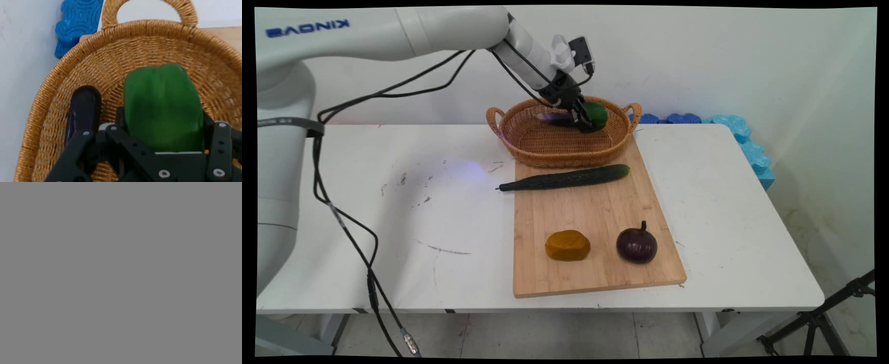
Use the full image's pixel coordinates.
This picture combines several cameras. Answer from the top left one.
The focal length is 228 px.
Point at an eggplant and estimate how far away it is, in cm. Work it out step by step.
Position in the image: (83, 113)
Endpoints: (68, 114), (99, 118)
Apparent size = √((99 - 68)² + (118 - 114)²) = 31 px
Real size ≈ 3.8 cm
Distance from the camera = focal length · real size / apparent size = 228 · 3.8 / 31 = 27.9 cm
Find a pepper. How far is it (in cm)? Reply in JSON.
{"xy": [163, 106], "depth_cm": 15.7}
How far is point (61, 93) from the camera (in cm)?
29.3
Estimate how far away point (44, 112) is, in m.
0.284
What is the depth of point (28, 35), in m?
0.533
